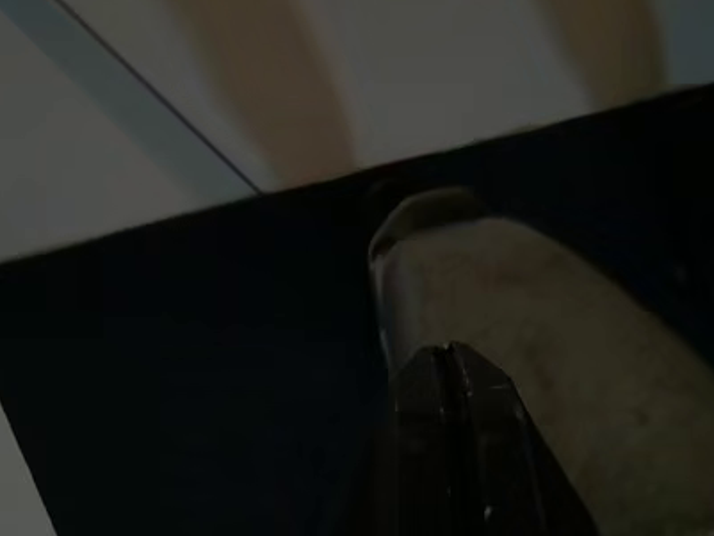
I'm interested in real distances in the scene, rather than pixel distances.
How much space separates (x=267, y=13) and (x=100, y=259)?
0.256 m

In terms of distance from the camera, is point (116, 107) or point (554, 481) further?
point (116, 107)

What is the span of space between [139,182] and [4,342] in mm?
189

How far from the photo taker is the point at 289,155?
2.051 feet

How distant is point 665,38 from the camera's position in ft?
2.051

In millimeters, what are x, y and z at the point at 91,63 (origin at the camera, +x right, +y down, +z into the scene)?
(-219, -170, 612)

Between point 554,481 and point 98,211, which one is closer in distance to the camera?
point 554,481

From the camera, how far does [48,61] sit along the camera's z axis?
610 mm

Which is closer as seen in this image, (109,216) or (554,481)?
(554,481)

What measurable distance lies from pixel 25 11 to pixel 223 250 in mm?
250

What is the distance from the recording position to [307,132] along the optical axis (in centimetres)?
62.4

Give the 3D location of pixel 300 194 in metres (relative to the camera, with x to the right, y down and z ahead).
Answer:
(-0.049, -0.064, 0.647)

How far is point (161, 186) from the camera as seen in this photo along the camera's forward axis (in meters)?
0.633

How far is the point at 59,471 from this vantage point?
67.0 cm

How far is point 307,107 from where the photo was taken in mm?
619

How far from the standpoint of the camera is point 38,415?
66.1 cm

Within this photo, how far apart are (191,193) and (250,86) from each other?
106mm

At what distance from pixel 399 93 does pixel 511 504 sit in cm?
56.9

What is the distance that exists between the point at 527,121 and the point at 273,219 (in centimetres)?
24.1

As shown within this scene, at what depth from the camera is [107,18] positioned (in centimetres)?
59.9

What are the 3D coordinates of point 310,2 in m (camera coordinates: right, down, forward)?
(-0.037, -0.216, 0.596)
